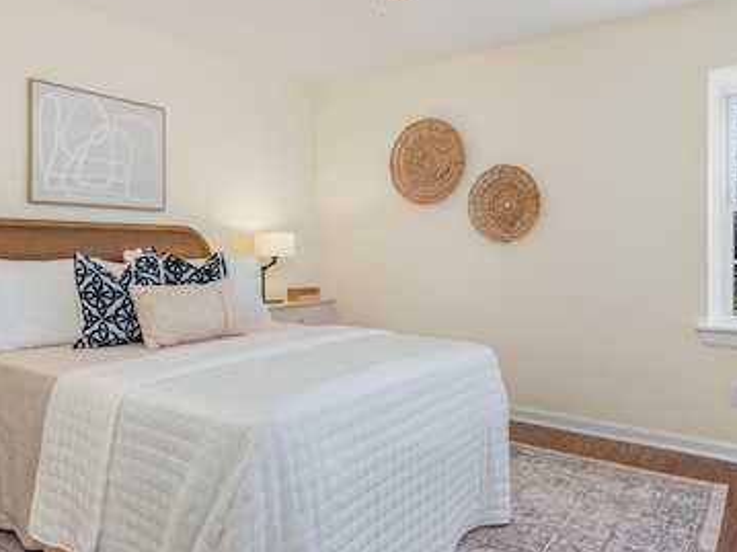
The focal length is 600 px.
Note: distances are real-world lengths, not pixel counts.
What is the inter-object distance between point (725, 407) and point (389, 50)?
287cm

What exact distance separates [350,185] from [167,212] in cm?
150

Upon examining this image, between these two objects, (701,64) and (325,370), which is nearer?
(325,370)

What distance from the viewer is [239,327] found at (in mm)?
2957

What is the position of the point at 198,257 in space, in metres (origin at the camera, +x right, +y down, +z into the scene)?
(-1.10, -0.13, 3.83)

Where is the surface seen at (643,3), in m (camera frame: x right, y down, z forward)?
(1.47, -1.47, 3.17)

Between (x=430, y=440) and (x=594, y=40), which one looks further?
(x=594, y=40)

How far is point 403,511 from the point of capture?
193cm

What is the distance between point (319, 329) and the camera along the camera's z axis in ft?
9.74

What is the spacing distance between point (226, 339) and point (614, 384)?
2.27 m

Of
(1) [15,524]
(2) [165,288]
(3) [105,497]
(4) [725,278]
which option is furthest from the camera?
(4) [725,278]

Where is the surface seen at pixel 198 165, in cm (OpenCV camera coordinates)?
(-113, -74, 392)

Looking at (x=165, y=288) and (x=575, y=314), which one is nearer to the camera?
(x=165, y=288)

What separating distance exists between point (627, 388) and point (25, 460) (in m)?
3.06

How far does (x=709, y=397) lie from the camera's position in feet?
10.9

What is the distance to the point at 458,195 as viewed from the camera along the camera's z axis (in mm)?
4116

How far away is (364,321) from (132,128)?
7.21ft

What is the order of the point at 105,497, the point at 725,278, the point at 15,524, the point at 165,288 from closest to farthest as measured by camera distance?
the point at 105,497 < the point at 15,524 < the point at 165,288 < the point at 725,278

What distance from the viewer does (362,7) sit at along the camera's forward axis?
319cm

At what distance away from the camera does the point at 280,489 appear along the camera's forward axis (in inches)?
59.5

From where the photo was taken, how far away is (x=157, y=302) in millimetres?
2663

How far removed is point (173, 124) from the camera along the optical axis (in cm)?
373

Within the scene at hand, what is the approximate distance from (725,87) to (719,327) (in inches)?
51.1
